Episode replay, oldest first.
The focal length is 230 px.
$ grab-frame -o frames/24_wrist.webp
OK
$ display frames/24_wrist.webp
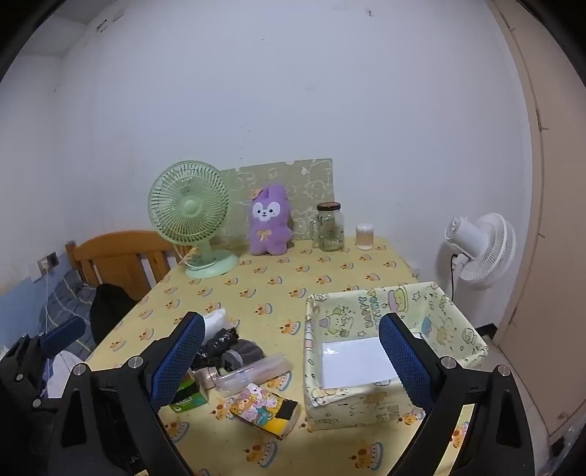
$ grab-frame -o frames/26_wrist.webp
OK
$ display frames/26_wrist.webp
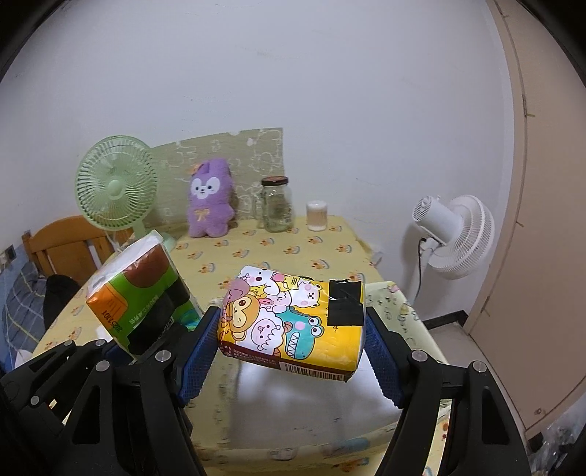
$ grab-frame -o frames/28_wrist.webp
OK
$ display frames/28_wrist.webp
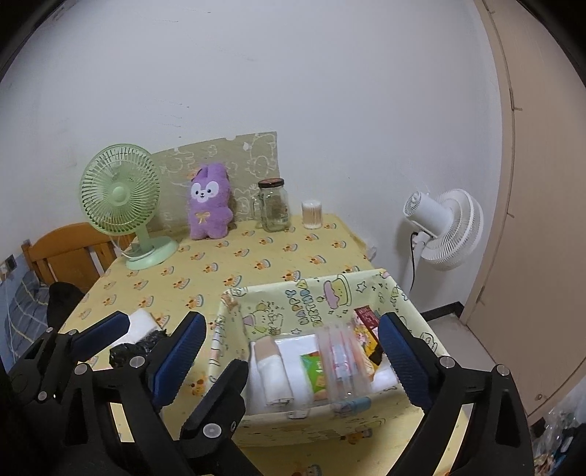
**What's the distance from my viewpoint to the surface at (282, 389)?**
20.4 cm or so.

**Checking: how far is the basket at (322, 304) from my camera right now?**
26.1 cm or so.

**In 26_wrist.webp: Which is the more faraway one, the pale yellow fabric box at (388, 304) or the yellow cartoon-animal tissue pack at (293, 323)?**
The pale yellow fabric box is farther.

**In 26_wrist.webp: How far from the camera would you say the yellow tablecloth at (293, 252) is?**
It's roughly 49.4 cm from the lens.

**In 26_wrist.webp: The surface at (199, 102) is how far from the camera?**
Somewhere near 51.1 cm.

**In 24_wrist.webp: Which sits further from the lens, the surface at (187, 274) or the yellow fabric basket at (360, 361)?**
The surface at (187, 274) is more distant.

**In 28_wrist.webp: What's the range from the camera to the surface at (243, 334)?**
Roughly 25.4 cm from the viewpoint.

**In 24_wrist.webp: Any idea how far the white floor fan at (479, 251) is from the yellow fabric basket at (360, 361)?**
Close to 62.7 cm.

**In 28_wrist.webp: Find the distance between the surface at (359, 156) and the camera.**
Approximately 66.3 cm.

